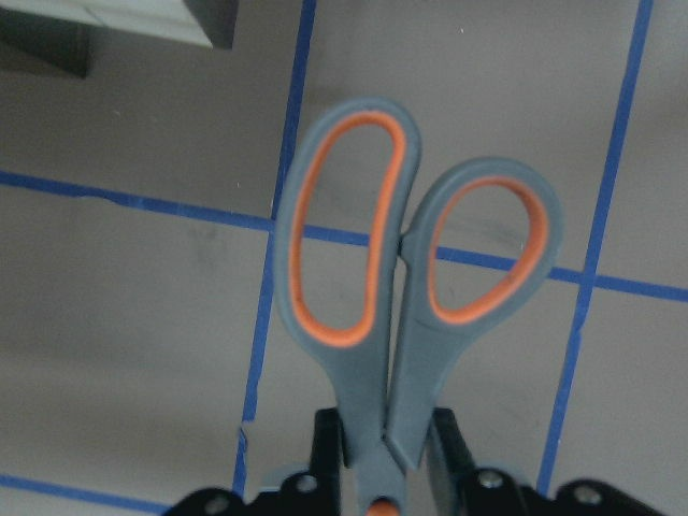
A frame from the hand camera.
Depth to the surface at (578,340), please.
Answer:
~38.6 centimetres
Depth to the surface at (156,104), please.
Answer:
~36.9 centimetres
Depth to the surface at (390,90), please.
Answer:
~36.7 centimetres
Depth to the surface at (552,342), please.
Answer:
~38.7 centimetres
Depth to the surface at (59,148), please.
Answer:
~37.3 centimetres
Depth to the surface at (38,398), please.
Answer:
~39.6 centimetres
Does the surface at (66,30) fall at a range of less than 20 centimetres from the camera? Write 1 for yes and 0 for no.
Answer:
0
